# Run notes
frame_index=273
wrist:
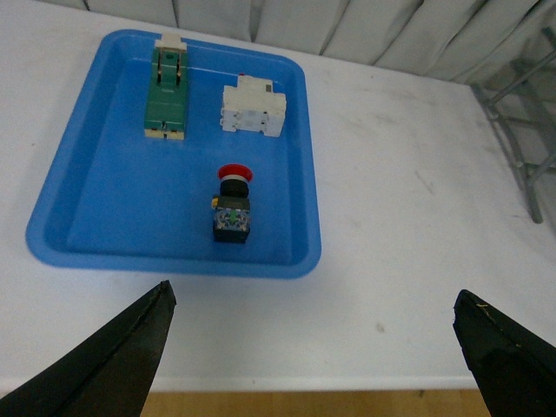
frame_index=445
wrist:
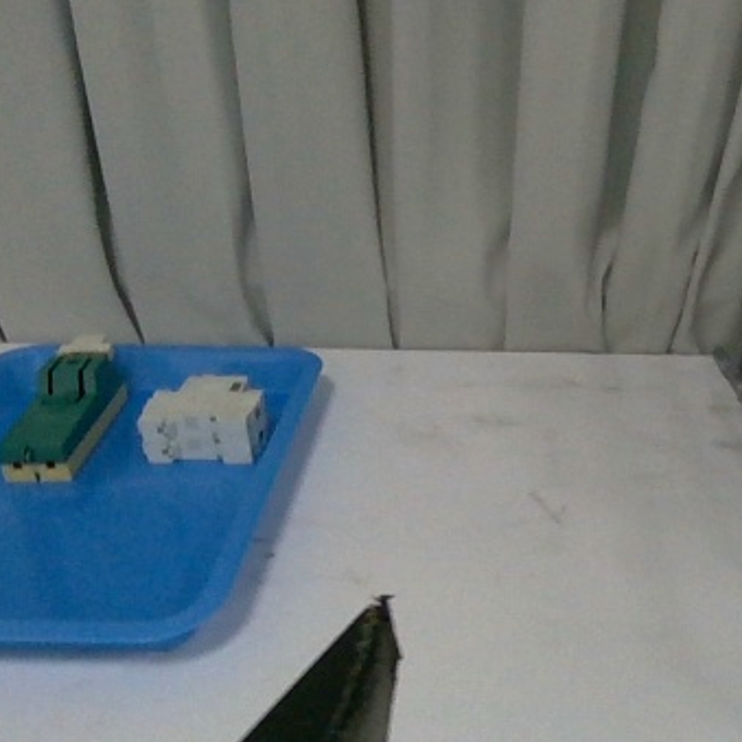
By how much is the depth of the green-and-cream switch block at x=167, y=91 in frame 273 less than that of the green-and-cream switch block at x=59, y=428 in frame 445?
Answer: 0.187 m
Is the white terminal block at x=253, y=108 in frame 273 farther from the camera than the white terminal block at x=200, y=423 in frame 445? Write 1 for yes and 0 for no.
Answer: 0
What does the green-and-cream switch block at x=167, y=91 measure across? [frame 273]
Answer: 0.043 m
